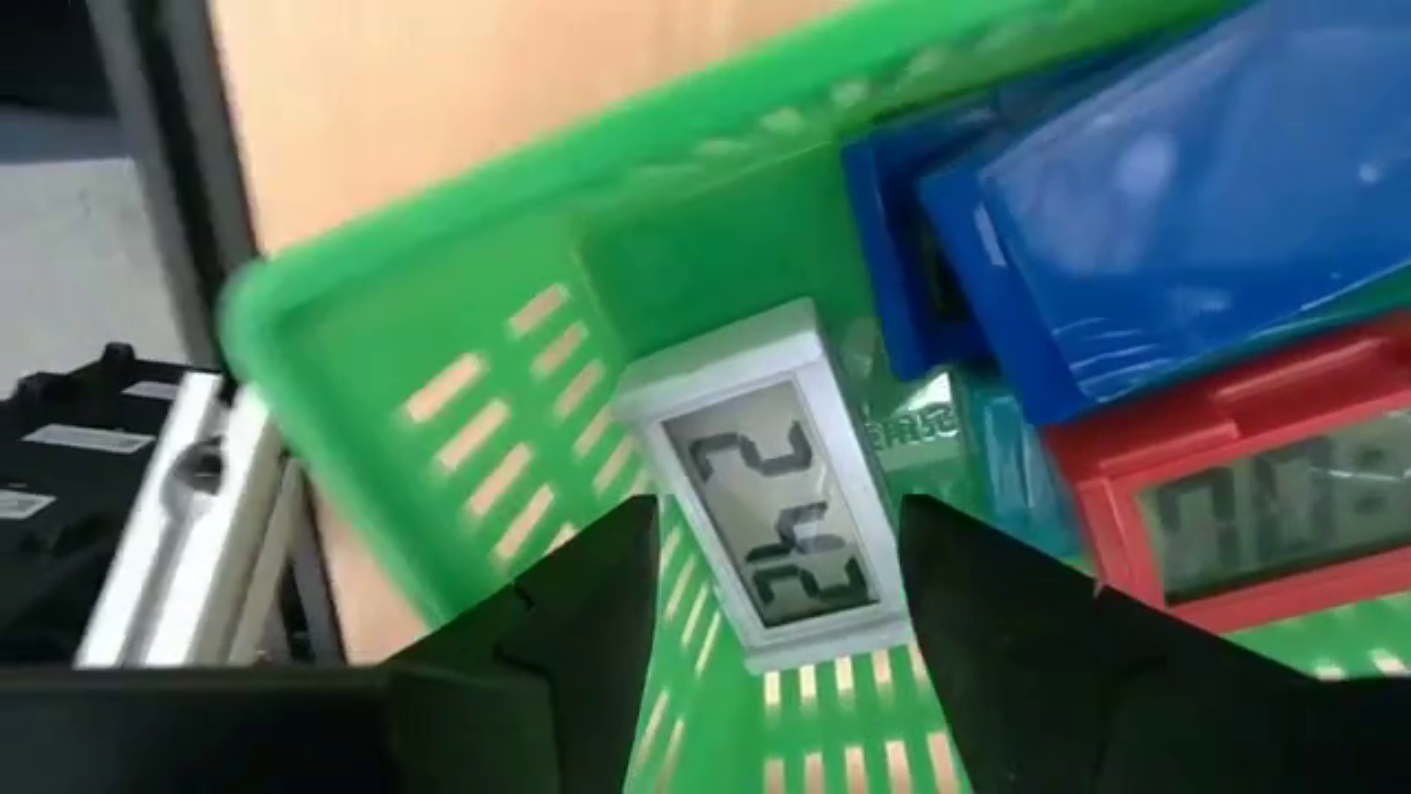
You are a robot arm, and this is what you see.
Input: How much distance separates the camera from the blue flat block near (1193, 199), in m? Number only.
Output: 0.072
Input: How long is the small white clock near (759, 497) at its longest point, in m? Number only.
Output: 0.059
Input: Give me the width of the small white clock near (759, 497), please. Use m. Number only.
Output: 0.030
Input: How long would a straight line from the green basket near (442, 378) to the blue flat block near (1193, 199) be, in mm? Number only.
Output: 81
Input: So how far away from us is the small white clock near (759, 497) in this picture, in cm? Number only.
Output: 11.2
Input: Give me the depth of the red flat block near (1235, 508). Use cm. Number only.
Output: 9.0
